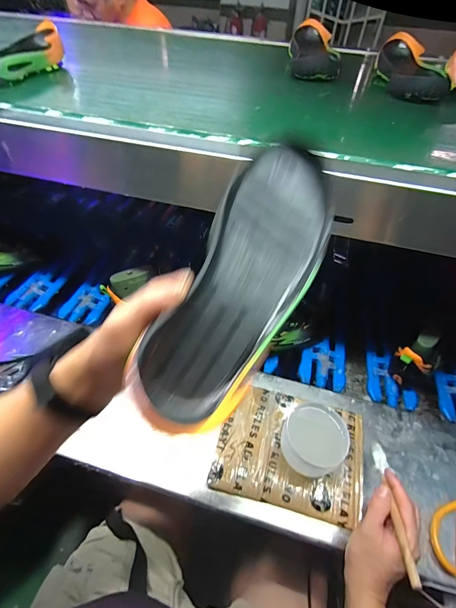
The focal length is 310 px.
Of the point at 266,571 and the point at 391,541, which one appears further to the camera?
the point at 266,571

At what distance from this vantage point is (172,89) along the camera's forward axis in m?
0.55

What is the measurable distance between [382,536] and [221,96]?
687 millimetres

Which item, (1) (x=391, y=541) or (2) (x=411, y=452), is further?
(2) (x=411, y=452)

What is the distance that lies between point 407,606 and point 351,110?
882mm

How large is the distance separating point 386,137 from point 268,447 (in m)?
0.51

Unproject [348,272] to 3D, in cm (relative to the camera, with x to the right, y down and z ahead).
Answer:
(35.2, -9.1, 91.7)

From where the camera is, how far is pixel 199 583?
89.0cm

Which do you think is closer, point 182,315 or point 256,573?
point 182,315

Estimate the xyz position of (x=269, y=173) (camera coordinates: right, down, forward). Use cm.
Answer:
(3.6, -11.3, 27.1)

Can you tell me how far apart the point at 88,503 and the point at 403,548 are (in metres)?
0.92

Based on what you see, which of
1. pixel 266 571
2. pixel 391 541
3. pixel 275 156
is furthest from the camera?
pixel 266 571

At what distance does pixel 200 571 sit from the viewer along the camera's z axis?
2.964ft

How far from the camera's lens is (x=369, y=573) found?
381mm

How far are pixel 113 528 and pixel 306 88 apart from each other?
87.1 cm

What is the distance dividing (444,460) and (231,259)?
1.833 ft

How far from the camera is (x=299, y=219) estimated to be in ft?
0.92

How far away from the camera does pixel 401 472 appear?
51.7cm

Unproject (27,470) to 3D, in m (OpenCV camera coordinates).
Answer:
(-0.192, 0.159, 0.299)

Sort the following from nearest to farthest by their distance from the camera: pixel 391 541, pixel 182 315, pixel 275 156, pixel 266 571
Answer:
pixel 182 315, pixel 275 156, pixel 391 541, pixel 266 571

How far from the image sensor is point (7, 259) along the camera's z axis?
81.2cm

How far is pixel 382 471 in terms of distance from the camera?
1.482 ft

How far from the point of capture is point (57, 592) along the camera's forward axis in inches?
18.23
